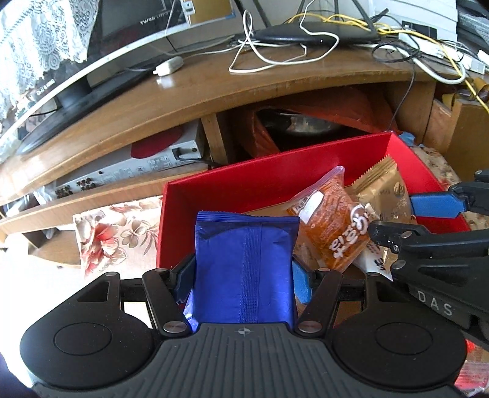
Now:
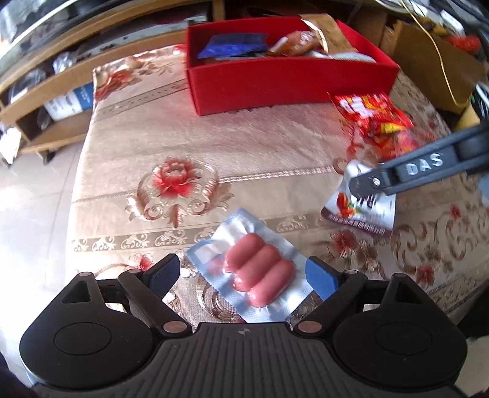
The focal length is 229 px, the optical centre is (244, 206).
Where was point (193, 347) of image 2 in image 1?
on the gripper
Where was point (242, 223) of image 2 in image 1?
out of view
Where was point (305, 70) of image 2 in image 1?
hidden
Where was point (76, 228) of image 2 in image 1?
out of view
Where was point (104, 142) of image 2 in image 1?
hidden
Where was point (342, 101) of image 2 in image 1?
hidden
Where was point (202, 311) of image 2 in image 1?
out of view
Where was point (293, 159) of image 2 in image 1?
out of view
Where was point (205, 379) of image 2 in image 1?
on the gripper
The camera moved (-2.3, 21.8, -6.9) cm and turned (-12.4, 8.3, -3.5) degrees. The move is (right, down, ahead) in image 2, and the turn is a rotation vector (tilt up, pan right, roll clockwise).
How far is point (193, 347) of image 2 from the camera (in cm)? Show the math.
In image 1: it moves with the camera, so can't triangulate
Depth ≈ 5.0 cm
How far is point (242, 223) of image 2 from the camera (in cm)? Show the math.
In image 1: out of view, so can't triangulate
Depth ≈ 19.3 cm
